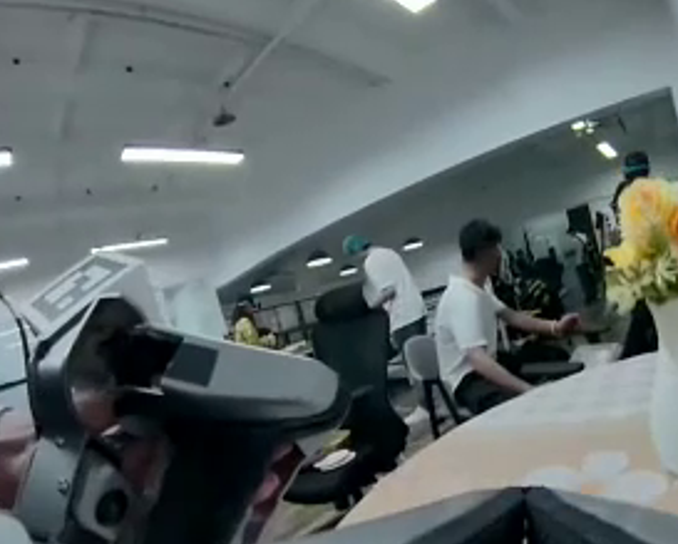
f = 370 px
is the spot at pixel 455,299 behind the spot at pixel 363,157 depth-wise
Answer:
No.
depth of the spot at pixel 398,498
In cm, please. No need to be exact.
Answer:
I'd estimate 50 cm.
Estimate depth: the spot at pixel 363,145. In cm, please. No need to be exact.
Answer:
The depth is 422 cm.
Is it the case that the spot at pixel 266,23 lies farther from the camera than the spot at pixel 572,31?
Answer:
Yes.
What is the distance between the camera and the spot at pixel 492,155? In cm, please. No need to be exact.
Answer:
The camera is 324 cm from the spot at pixel 492,155.
